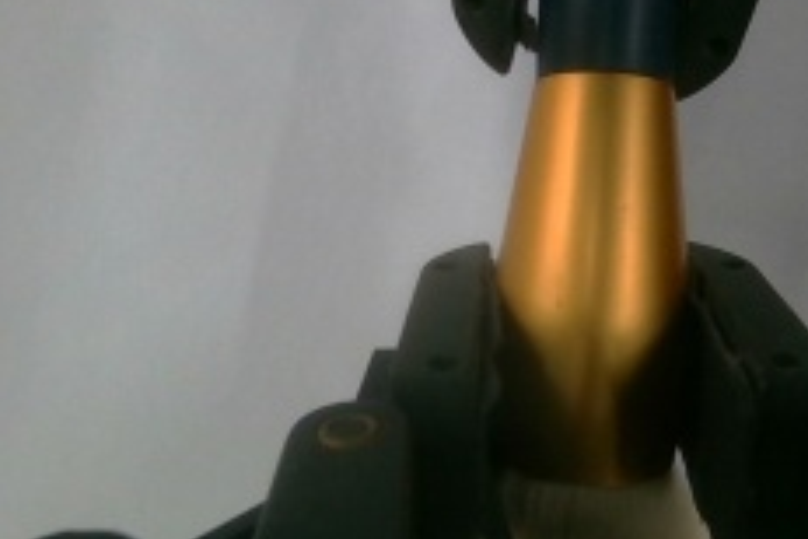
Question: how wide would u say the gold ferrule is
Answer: It's about 1.9 centimeters across.

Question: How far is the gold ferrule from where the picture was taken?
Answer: Somewhere near 7.5 centimeters.

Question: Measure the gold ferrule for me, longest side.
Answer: 4.1 centimeters, roughly.

